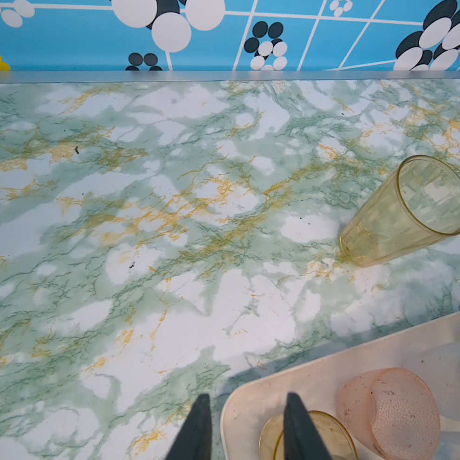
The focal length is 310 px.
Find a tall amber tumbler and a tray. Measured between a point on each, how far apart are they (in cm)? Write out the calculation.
Tall amber tumbler: pixel (392, 235), depth ≈ 31.9 cm
Tray: pixel (315, 379), depth ≈ 34.6 cm
Difference in the image plane ≈ 16.5 cm
Depth difference = 34.6 − 31.9 = 2.7 cm
Total distance = √(difference in the image plane² + depth difference²) = √(16.5² + 2.7²) = 16.7 cm
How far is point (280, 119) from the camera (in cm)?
48.0
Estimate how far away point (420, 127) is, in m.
0.545
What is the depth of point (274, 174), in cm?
44.0
